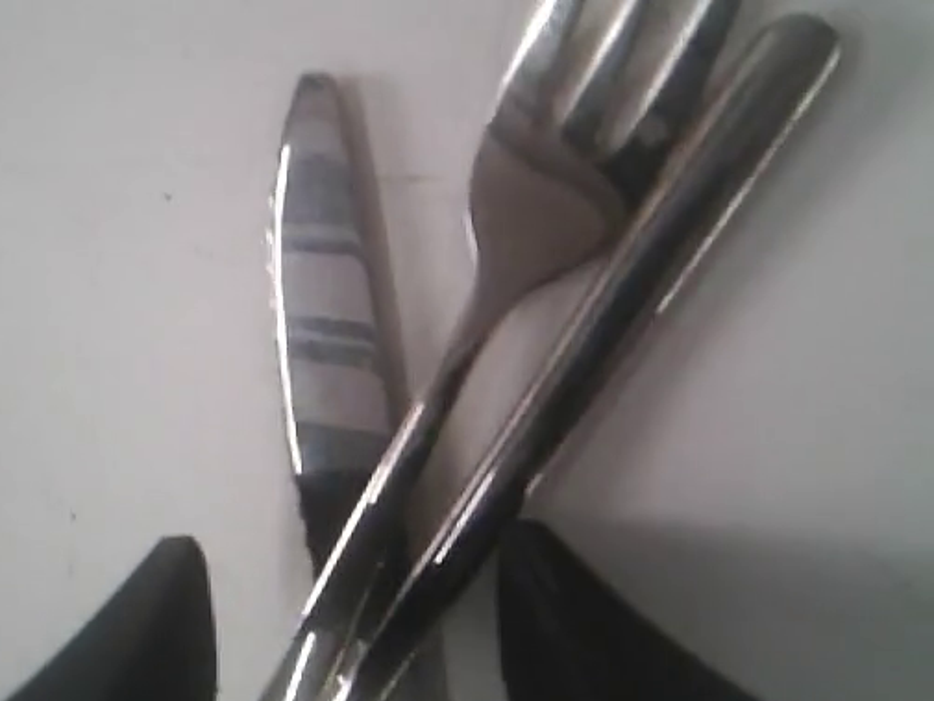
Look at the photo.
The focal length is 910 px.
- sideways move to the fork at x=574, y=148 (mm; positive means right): 31
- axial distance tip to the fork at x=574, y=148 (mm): 21
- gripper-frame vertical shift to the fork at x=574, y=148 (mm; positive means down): -62
